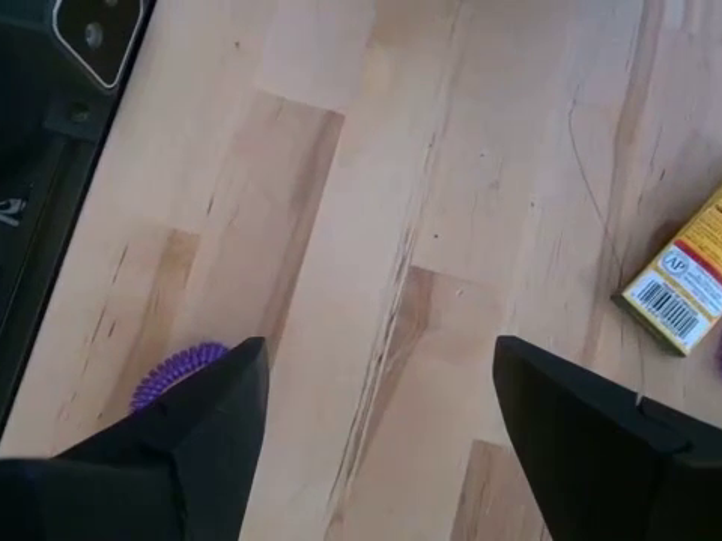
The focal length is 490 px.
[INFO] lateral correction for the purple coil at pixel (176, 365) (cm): left by 7.7
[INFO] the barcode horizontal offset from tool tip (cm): right by 12.0
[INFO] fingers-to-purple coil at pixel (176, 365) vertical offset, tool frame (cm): down by 4.6
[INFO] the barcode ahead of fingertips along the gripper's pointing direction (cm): 8.9
